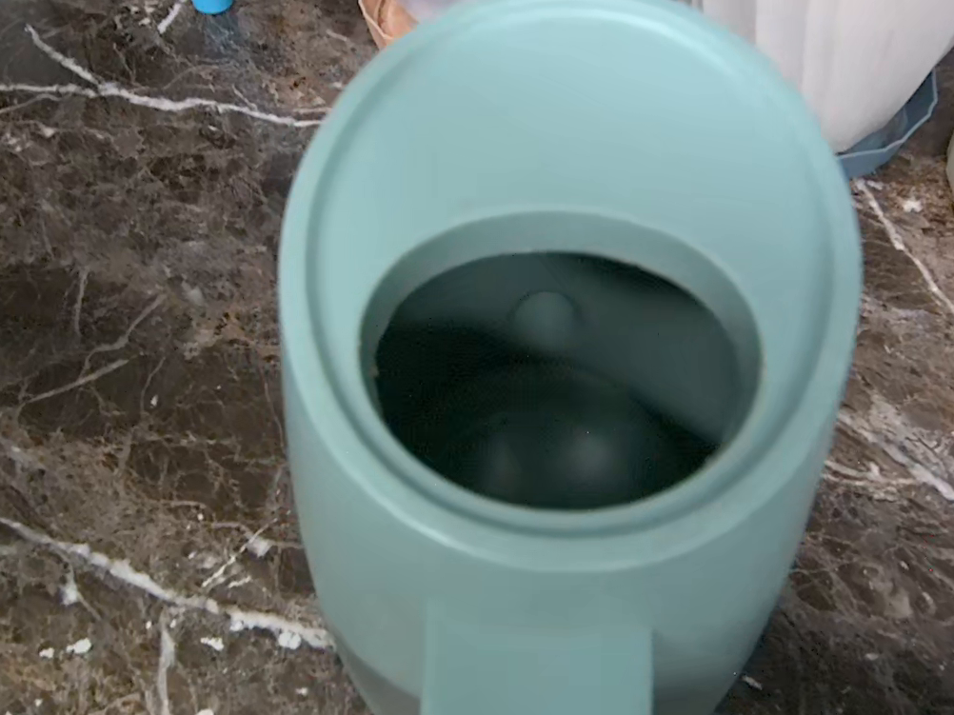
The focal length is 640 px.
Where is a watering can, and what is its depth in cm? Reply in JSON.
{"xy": [569, 232], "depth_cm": 9.4}
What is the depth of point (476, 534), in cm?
7.2
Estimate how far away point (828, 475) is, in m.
0.24
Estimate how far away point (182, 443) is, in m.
0.27
